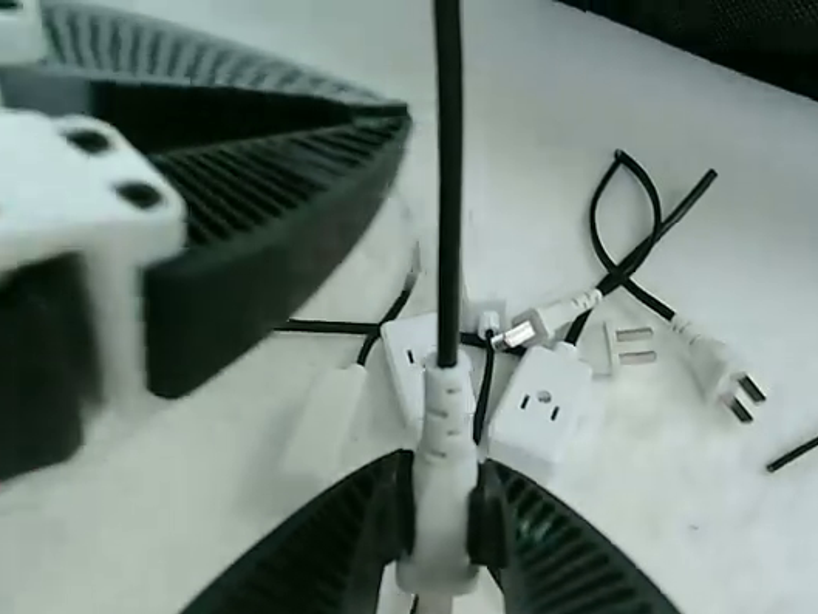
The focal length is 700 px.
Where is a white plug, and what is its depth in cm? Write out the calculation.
Pixel: (543, 409)
Opposite edges: (505, 390), (579, 425)
Size in the image = sqrt((579 - 505)^2 + (425 - 390)^2) = 82 px
Physical size: about 3.1 cm
Distance = focal length * physical size / size in the image = 700 * 3.1 / 82 = 26.5 cm
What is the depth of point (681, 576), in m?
0.252
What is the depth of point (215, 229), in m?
0.092
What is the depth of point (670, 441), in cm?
28.3
